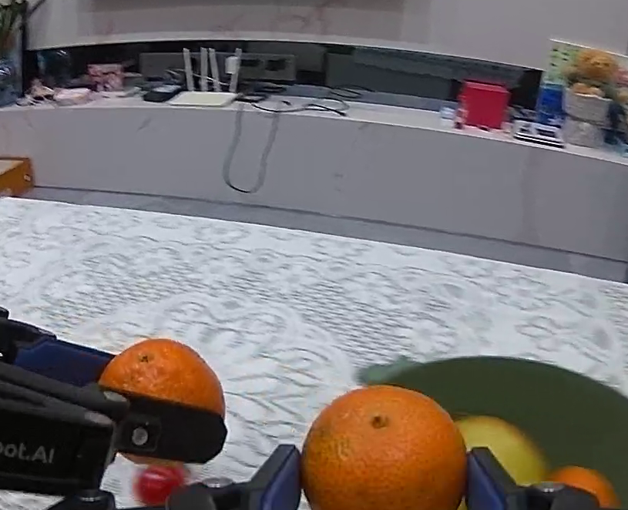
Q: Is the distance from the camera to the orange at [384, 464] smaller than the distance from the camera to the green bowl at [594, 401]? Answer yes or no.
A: Yes
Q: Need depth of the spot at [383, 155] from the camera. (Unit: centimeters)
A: Around 165.4cm
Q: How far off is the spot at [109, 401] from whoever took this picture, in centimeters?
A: Around 14.4cm
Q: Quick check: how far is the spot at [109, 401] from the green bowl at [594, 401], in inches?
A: Around 10.5in
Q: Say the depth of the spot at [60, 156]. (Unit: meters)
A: Around 1.955m
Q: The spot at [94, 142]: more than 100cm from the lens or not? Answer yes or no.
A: Yes
